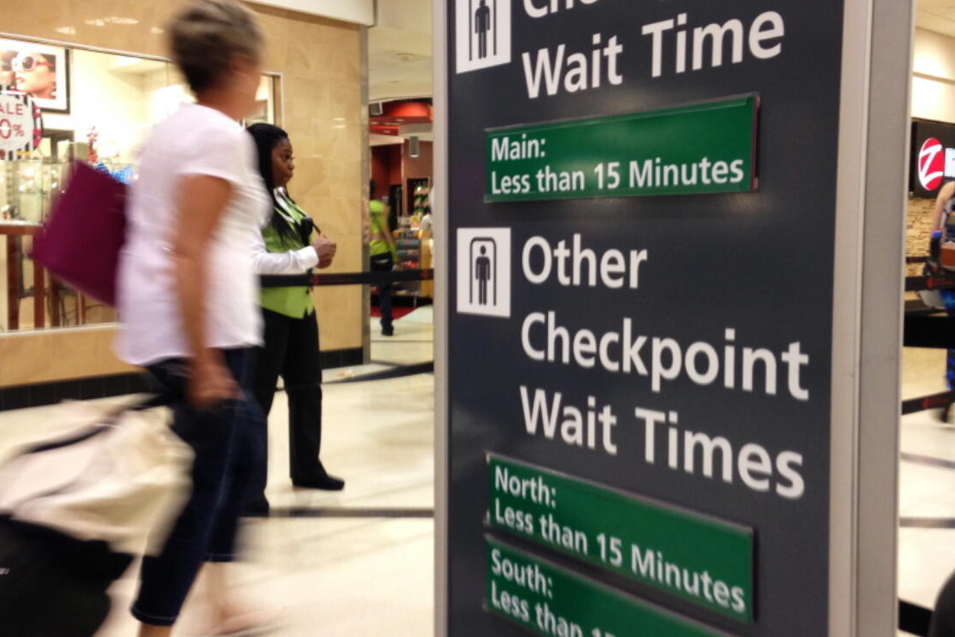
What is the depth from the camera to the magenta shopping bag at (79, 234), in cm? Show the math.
Edges: (119, 180), (65, 284)
Physical size across the view ≈ 27.0 cm
Size in the image = √((119 - 65)² + (284 - 180)²) = 117 px
Focal length ≈ 860 px
Distance = focal length · physical size / size in the image = 860 · 27.0 / 117 = 198.5 cm
